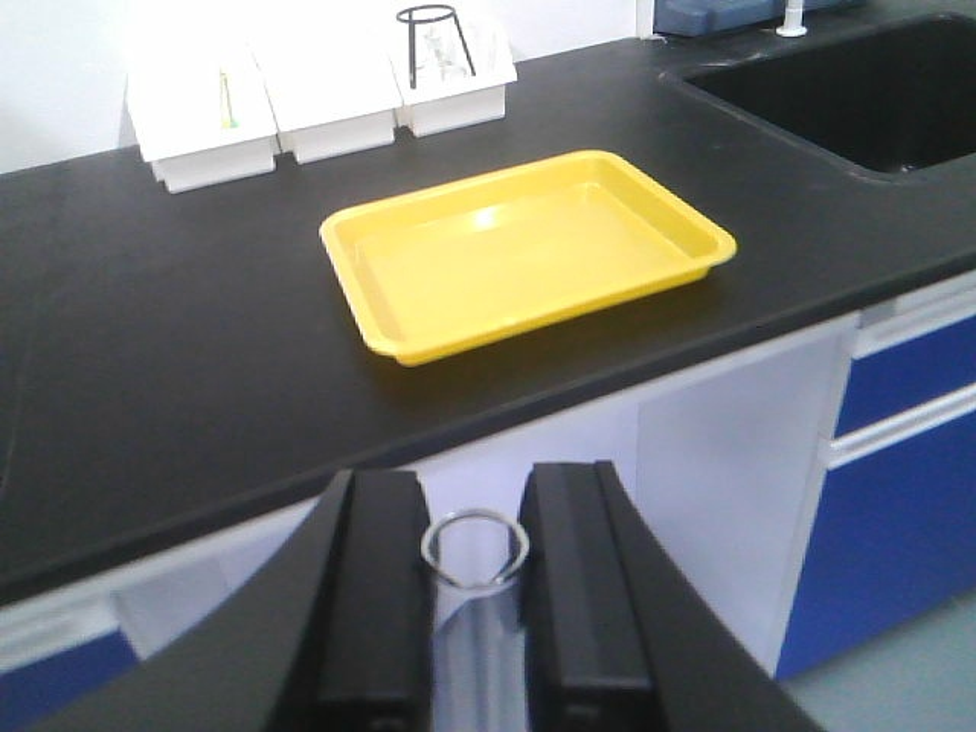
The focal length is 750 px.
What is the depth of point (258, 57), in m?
0.98
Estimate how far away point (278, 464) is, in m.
0.54
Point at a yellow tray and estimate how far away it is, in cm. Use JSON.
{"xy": [468, 263], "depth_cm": 73.4}
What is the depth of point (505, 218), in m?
0.80
